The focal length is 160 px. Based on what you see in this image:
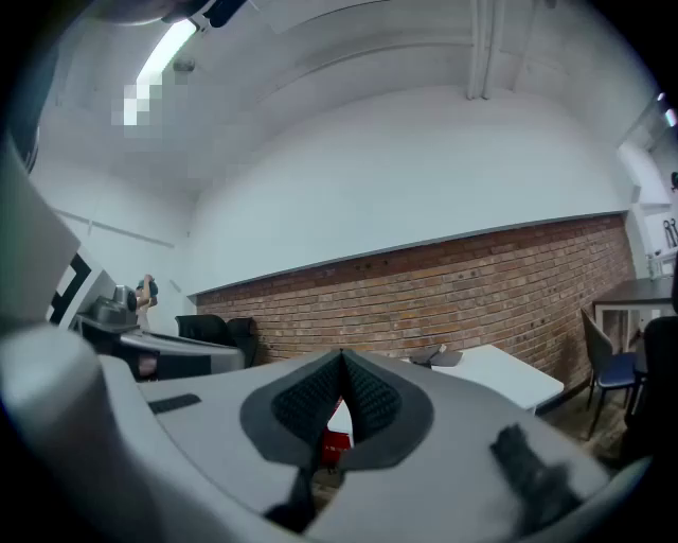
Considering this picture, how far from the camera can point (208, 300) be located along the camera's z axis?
5.711 feet

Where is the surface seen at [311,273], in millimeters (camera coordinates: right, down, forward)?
(-224, 13, 1223)

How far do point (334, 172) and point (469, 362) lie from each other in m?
1.517

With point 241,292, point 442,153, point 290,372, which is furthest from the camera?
point 241,292

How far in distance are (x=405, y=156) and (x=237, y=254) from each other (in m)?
1.654

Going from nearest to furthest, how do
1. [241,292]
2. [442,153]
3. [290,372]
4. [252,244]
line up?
[290,372] < [442,153] < [252,244] < [241,292]

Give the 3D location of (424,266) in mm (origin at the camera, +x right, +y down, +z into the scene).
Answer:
(530, -30, 951)

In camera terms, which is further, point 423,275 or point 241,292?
point 241,292

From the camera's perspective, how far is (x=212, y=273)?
1532 millimetres

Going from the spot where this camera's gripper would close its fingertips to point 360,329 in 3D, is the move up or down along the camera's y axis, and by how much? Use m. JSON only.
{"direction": "down", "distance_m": 0.333}

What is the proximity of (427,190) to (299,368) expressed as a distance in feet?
3.703

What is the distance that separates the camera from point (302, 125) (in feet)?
4.678

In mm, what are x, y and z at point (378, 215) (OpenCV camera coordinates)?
(237, -348, 958)

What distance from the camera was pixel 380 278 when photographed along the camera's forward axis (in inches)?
40.81

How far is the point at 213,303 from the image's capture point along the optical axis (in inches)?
66.11

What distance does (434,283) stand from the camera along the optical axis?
2.996 feet

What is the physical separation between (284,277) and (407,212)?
1054 mm

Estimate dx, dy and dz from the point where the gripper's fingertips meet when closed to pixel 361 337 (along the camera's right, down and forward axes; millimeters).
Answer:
(145, 389, 907)

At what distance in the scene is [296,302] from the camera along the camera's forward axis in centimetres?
123.2

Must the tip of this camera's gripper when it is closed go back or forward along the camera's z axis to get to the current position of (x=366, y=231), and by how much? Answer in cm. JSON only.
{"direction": "forward", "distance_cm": 86.5}

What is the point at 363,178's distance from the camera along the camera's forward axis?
103.7 cm

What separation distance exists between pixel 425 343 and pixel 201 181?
368.6 centimetres

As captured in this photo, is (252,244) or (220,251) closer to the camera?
(252,244)

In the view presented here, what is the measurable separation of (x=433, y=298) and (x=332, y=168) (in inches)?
47.62

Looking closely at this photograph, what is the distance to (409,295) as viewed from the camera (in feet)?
3.139

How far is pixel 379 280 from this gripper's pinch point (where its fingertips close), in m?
0.966

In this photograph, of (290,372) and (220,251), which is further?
(220,251)
